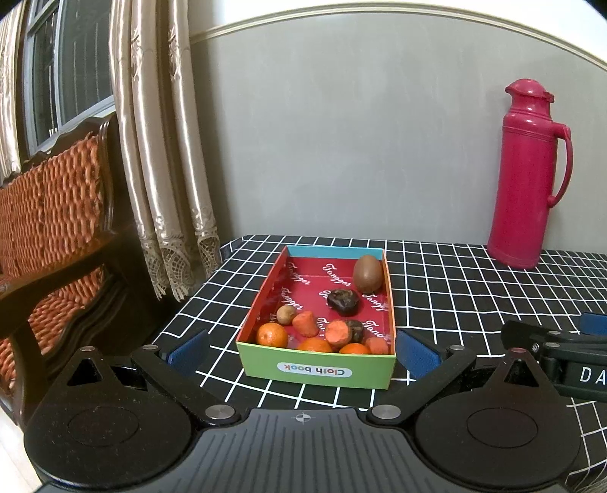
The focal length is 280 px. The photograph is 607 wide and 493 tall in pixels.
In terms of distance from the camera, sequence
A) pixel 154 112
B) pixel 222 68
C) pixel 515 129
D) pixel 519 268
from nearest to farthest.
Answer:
pixel 515 129 < pixel 519 268 < pixel 154 112 < pixel 222 68

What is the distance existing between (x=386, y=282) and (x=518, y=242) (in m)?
0.33

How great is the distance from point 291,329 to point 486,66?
2.190 feet

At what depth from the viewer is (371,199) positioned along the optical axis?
0.63 metres

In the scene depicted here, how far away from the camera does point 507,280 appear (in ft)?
1.44

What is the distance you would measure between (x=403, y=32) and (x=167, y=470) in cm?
70.5

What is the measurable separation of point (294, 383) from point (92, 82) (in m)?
1.49

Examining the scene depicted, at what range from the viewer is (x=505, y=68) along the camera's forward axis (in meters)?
0.39

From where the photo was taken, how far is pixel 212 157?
68.5 cm

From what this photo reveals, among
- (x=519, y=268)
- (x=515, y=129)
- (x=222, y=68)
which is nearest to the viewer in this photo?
(x=515, y=129)

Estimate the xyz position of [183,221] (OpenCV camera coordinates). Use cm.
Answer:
(-30.3, -10.3, 66.7)

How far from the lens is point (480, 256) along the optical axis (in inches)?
20.83

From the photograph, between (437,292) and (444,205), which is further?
(444,205)

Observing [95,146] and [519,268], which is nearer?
[519,268]

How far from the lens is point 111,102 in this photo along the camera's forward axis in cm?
74.2

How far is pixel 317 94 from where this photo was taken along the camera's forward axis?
1.804 ft

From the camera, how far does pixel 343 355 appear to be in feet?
0.87

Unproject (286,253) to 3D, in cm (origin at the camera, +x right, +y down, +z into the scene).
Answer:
(-2.9, -1.4, 48.2)

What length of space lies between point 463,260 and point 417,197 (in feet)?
0.58

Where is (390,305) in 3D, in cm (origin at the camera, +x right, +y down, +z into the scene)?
(10.8, 5.4, 33.5)

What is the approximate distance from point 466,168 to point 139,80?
2.484 feet

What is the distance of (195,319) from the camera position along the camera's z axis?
41.4 centimetres

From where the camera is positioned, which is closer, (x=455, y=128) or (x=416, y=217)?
(x=455, y=128)
